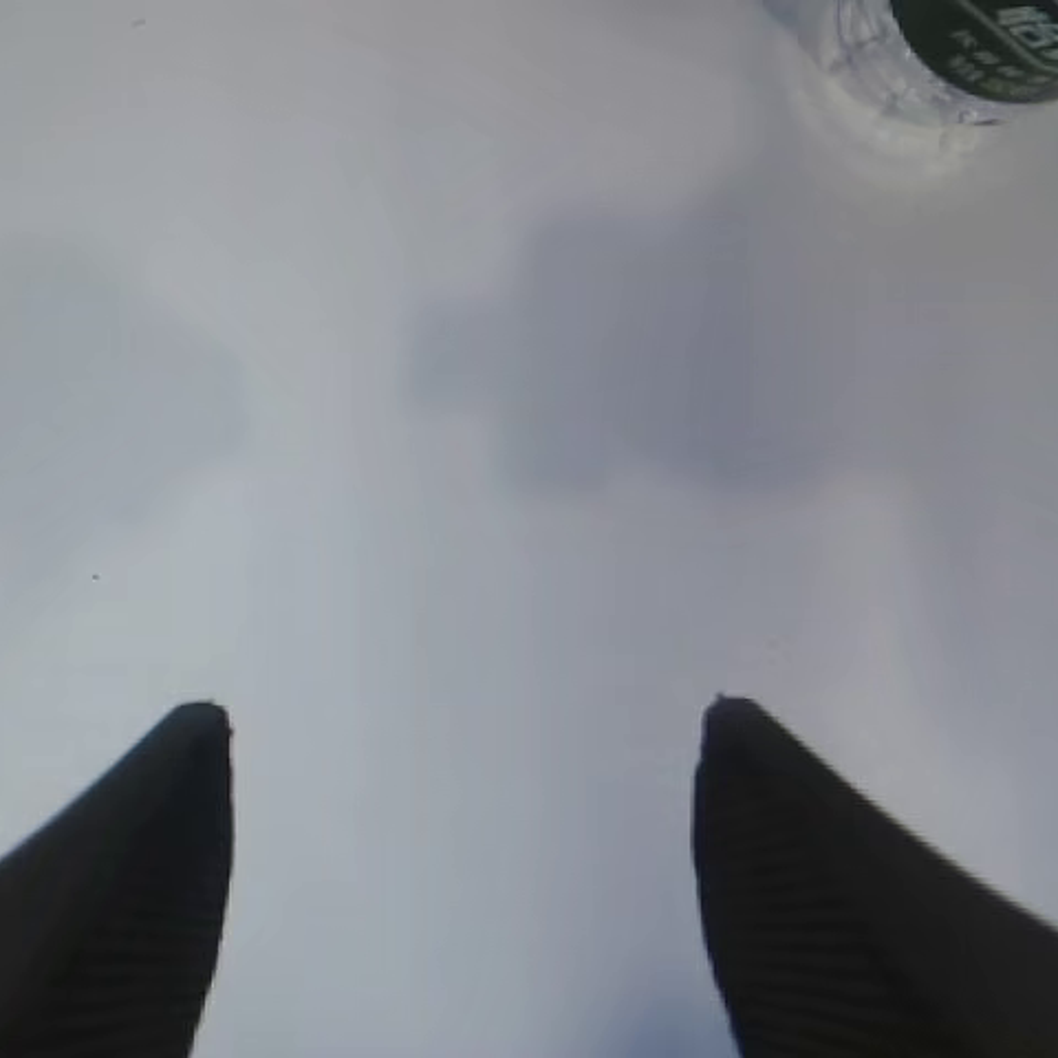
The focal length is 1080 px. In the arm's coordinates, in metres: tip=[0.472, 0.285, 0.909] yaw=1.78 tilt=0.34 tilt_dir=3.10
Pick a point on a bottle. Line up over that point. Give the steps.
Bottle: pixel (926, 60)
Where the gripper would land: (409, 605)
Offset right in the image: about 0.106 m
Offset up in the image: about 0.118 m
Image right, in the arm's axes = (cos(yaw), sin(yaw)) = (cos(1.78), sin(1.78)) = (-0.208, 0.978)
Image up, in the arm's axes = (-sin(yaw), cos(yaw)) = (-0.978, -0.208)
Move = offset right * image right + offset up * image up = 0.106 * (-0.208, 0.978) + 0.118 * (-0.978, -0.208) = (-0.137, 0.079) m
Goal = tip + move = (0.472, 0.285) + (-0.137, 0.079) = (0.335, 0.364) m
Length of the move = sqrt((-0.137)^2 + 0.079^2) = 0.158 m
Lined up already (within 0.02 m)? 0.158 >= 0.02, so no
